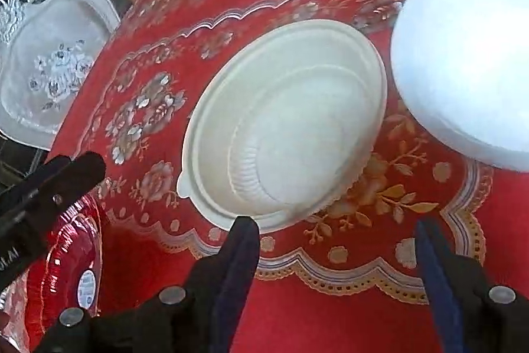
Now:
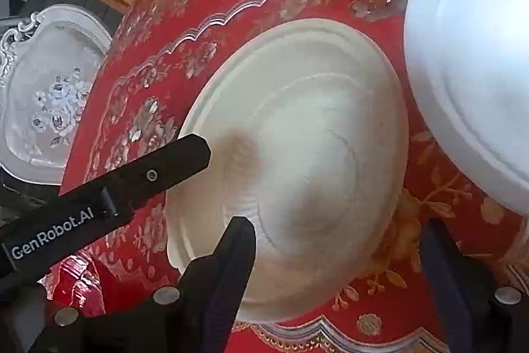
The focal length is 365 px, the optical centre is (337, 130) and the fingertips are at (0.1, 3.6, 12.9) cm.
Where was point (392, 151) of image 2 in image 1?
[372, 128]
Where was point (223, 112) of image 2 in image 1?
[235, 89]
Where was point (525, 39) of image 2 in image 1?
[482, 58]
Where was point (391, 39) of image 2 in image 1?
[381, 47]
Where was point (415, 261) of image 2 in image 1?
[380, 206]
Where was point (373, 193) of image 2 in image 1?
[353, 158]
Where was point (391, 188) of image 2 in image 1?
[367, 154]
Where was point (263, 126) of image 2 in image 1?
[268, 103]
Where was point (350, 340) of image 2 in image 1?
[321, 267]
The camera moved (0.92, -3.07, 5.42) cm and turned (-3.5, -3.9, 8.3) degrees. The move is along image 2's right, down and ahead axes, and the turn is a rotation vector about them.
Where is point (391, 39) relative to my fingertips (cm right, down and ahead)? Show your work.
Match in image 1: (381, 47)
Lens distortion: small
Without the rotation = (381, 47) rotated by (3.5, 3.9, -8.3) degrees = (393, 15)
Disparity in y = 15 − 39 = -24 px
Pixels from centre = 15 − 130 = -115 px
Depth = (focal length × move down − pixels from centre × move ahead) / disparity = (365 × (-3.07) − (-115) × 5.42) / (-24) = (-1120.55 − (-623.3)) / (-24) = -497.25 / (-24) = 20.7 cm
Right of the camera = (x − centre x) × depth / focal length = (391 − 337) × 20.7 / 365 = 3.1 cm
Down from the camera = (y − centre y) × depth / focal length = (39 − 130) × 20.7 / 365 = -5.2 cm
From the fingertips = (right, down, depth) − fingertips = (3.1, -5.2, 20.7) − (0.1, 3.6, 12.9) = (3.0, -8.8, 7.8) cm
If I closed now, would that point be between the fingertips? no
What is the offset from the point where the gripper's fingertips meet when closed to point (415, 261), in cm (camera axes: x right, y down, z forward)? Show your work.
Match in image 1: (380, 206)
Lens distortion: small
Without the rotation = (380, 206) rotated by (3.5, 3.9, -8.3) degrees = (414, 175)
Disparity in y = 175 − 261 = -86 px
Pixels from centre = 175 − 130 = 45 px
Depth = (focal length × move down − pixels from centre × move ahead) / disparity = (365 × (-3.07) − 45 × 5.42) / (-86) = (-1120.55 − 243.9) / (-86) = -1364.45 / (-86) = 15.9 cm
Right of the camera ≈ 3.6 cm
Down from the camera ≈ 6.0 cm
From the fingertips = (right, down, depth) − fingertips = (3.6, 6.0, 15.9) − (0.1, 3.6, 12.9) = (3.5, 2.4, 3.0) cm
If I closed now, would that point be between the fingertips? no
